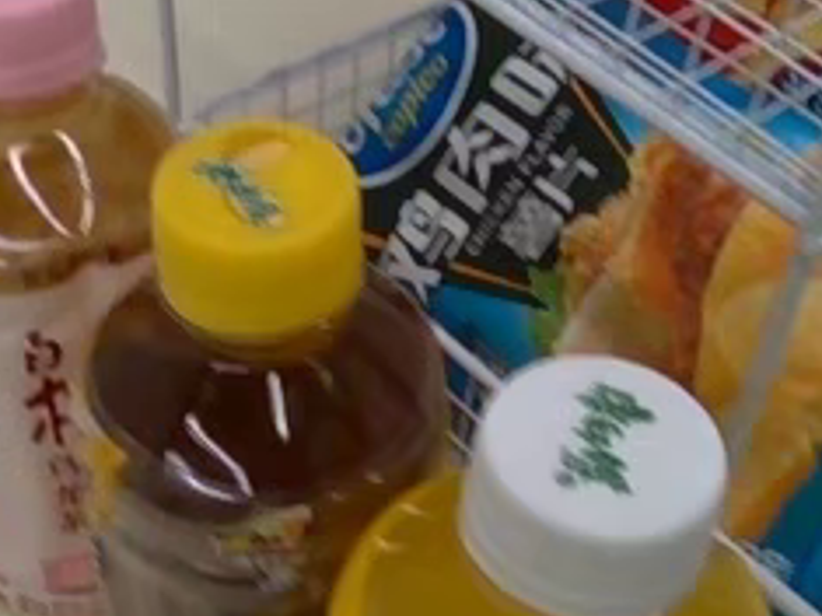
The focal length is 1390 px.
Prompt: Scanning the photo from the right edge inward, does the yellow cap @ 257,204 show up earlier than the pink cap @ 8,12?
Response: Yes.

Prompt: If the pink cap @ 8,12 swapped spots with whatever lies at the centre of the frame, would the centre item head right or left?
Response: Left.

